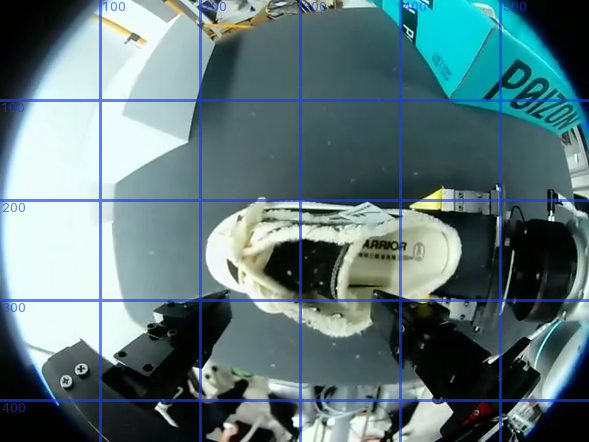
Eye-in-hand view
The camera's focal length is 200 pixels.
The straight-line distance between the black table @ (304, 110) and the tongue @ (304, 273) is 7.8 inches.
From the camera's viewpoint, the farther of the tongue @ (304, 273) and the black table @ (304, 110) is the black table.
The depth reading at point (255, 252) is 5.8 inches.
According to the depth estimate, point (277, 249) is 6.3 inches from the camera.
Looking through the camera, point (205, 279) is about 10.2 inches away.
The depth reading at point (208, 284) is 10.1 inches.
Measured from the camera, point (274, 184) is 9.0 inches away.
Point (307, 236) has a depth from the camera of 4.7 inches.
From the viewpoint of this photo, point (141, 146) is 9.0 inches away.
